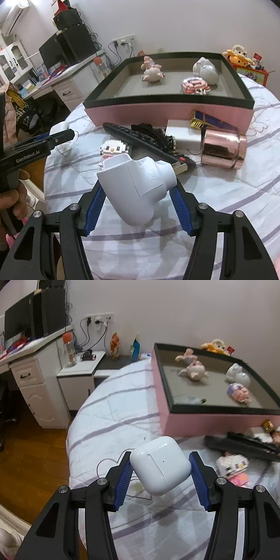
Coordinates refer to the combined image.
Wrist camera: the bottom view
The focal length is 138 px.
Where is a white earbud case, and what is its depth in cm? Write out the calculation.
Position in the image: (161, 466)
Edge pixels: (138, 478), (182, 451)
Size in the image = √((182 - 138)² + (478 - 451)²) = 52 px
Real size ≈ 3.9 cm
Distance from the camera = focal length · real size / size in the image = 138 · 3.9 / 52 = 10.3 cm
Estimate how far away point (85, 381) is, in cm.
82.8
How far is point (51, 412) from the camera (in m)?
0.81
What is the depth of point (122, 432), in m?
0.18
